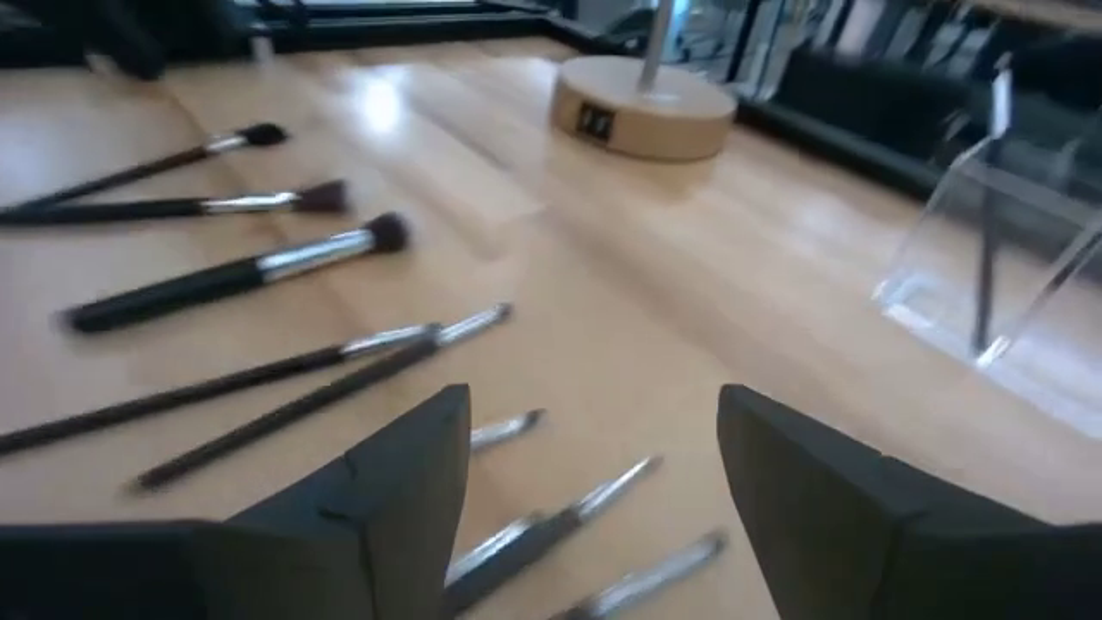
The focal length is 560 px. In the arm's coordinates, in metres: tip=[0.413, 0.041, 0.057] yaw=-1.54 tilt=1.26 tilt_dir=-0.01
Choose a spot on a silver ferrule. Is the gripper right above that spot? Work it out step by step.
Silver ferrule: at (303, 257)
Going straight down, the gripper lands at: (551, 587)
Error right in the picture ≈ -0.108 m
Error up in the picture ≈ 0.130 m
Picture right, in the arm's axes = (cos(yaw), sin(yaw)) = (cos(-1.54), sin(-1.54)) = (0.031, -1.000)
Picture up, in the arm's axes = (-sin(yaw), cos(yaw)) = (1.000, 0.031)
Move = error right × picture right + error up × picture up = -0.108 × (0.031, -1.000) + 0.130 × (1.000, 0.031) = (0.127, 0.112) m
Target = tip + move = (0.413, 0.041) + (0.127, 0.112) = (0.540, 0.153) m
Length of the move = √(0.127² + 0.112²) = 0.169 m
Lined up (within 0.02 m)? 0.169 ≥ 0.02, so no
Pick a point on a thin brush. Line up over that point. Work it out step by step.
Thin brush: at (322, 198)
Going straight down, the gripper lands at: (551, 587)
Error right in the picture ≈ -0.118 m
Error up in the picture ≈ 0.190 m
Picture right, in the arm's axes = (cos(yaw), sin(yaw)) = (cos(-1.54), sin(-1.54)) = (0.031, -1.000)
Picture up, in the arm's axes = (-sin(yaw), cos(yaw)) = (1.000, 0.031)
Move = error right × picture right + error up × picture up = -0.118 × (0.031, -1.000) + 0.190 × (1.000, 0.031) = (0.186, 0.124) m
Target = tip + move = (0.413, 0.041) + (0.186, 0.124) = (0.599, 0.165) m
Length of the move = √(0.186² + 0.124²) = 0.224 m
Already lined up (within 0.02 m)? 0.224 ≥ 0.02, so no
